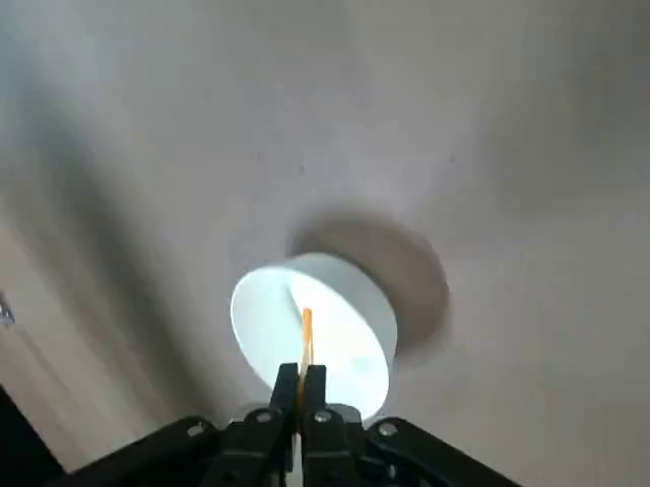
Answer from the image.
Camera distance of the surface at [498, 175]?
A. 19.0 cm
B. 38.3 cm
A. 19.0 cm
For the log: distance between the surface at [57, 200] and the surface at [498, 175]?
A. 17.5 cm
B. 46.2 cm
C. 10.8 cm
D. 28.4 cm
B. 46.2 cm
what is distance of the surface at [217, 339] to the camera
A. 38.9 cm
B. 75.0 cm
A. 38.9 cm
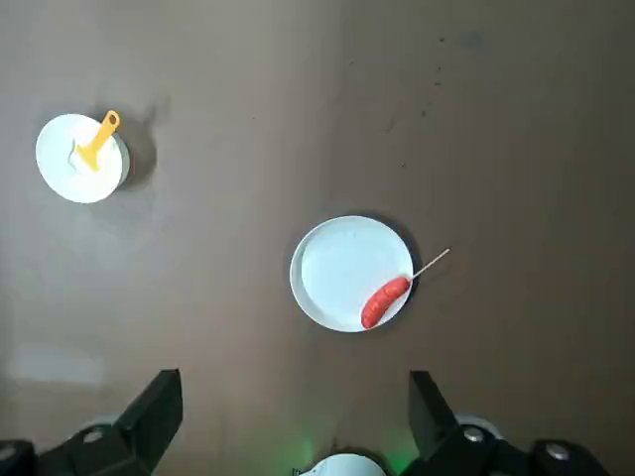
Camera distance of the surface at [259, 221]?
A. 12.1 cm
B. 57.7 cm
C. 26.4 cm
B. 57.7 cm
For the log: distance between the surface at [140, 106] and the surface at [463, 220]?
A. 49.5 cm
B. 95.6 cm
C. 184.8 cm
A. 49.5 cm
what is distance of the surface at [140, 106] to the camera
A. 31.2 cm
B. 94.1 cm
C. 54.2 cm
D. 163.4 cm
C. 54.2 cm
